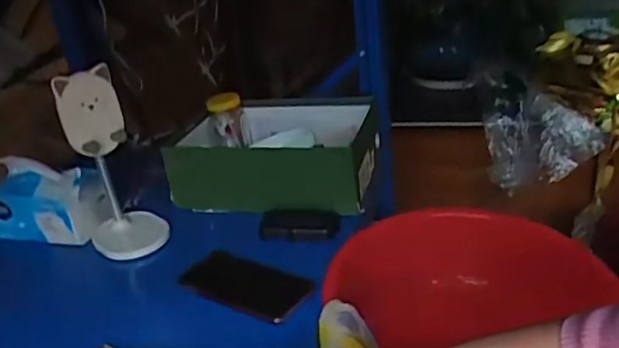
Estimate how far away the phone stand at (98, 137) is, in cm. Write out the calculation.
Opposite edges: (70, 75), (141, 258)
Real span ≈ 27.2 cm
Apparent span = √((141 − 70)² + (258 − 75)²) = 196 px
Focal length ≈ 580 px
Distance = focal length × real span ÷ apparent span = 580 × 27.2 ÷ 196 = 80.5 cm
